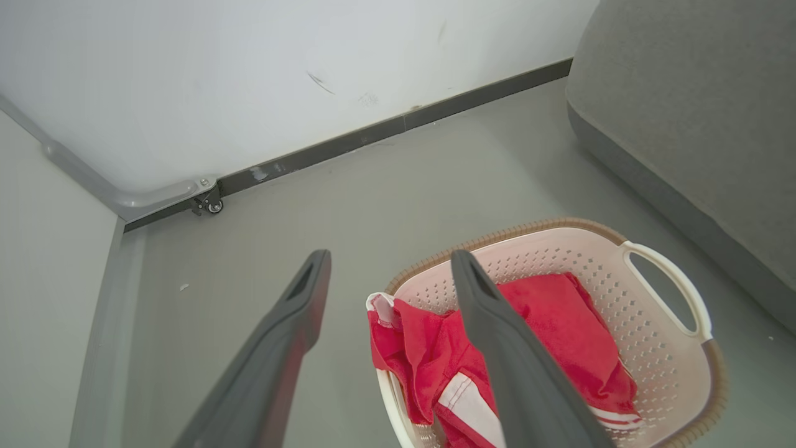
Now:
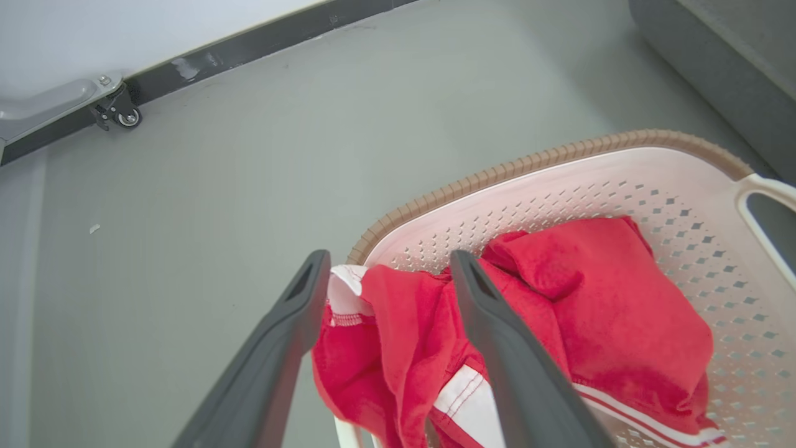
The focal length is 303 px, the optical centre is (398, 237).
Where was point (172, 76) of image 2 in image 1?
[248, 178]
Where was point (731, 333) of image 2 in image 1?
[644, 348]
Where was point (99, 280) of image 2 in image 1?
[185, 325]
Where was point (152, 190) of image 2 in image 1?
[230, 259]
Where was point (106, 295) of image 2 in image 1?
[190, 337]
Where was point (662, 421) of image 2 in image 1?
[592, 405]
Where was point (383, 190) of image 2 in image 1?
[401, 258]
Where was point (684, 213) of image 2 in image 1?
[600, 267]
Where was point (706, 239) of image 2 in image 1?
[616, 284]
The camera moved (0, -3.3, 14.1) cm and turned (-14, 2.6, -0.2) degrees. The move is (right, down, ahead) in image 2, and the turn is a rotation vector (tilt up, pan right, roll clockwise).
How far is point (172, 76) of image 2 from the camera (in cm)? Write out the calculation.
Same point in image 1: (248, 178)
Lens distortion: too large to triangulate
Estimated depth ~ 49.1 cm
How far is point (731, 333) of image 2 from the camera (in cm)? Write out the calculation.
Same point in image 1: (644, 348)
Lens distortion: too large to triangulate
Estimated depth ~ 22.0 cm
